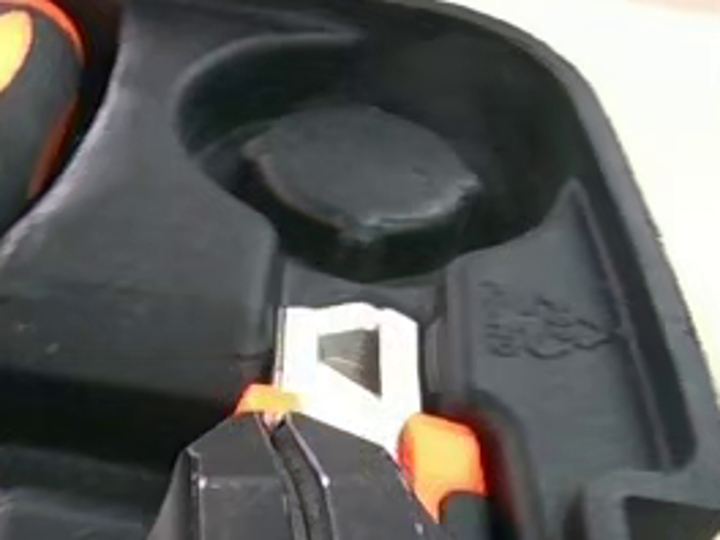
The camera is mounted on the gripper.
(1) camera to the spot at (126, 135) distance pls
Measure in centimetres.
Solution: around 15.1 cm
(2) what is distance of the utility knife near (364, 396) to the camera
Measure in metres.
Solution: around 0.133 m
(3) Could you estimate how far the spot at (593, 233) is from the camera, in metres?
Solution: around 0.157 m
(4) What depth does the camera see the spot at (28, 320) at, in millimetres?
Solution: around 126 mm
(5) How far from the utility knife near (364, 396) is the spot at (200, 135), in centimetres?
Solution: around 5.5 cm
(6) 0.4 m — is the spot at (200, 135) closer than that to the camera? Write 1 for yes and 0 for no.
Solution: 1
